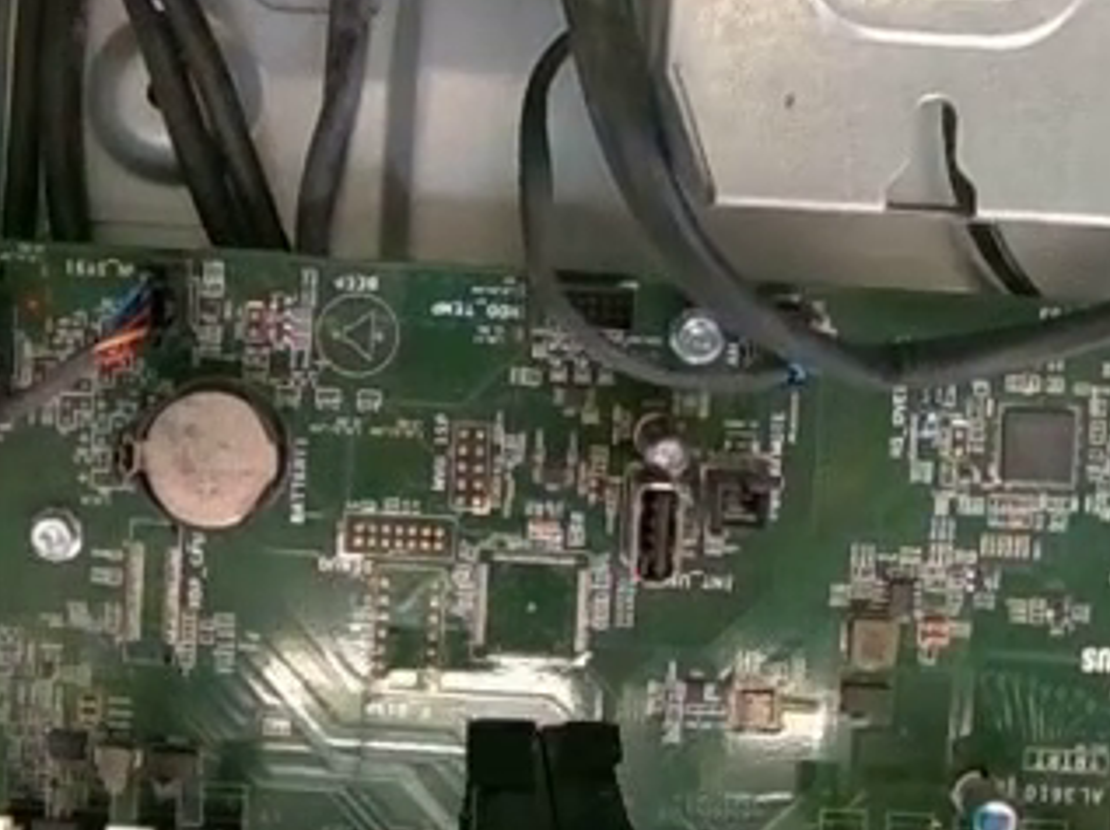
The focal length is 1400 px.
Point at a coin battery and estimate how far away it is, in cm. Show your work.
Pixel: (211, 453)
Edge pixels: (160, 400), (262, 502)
Span in the image = sqrt((262 - 160)^2 + (502 - 400)^2) = 144 px
Actual span: about 2.1 cm
Depth = focal length * actual span / span in the image = 1400 * 2.1 / 144 = 20.4 cm
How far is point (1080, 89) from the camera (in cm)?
12.4
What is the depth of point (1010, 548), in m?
0.21
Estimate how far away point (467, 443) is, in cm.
20.8
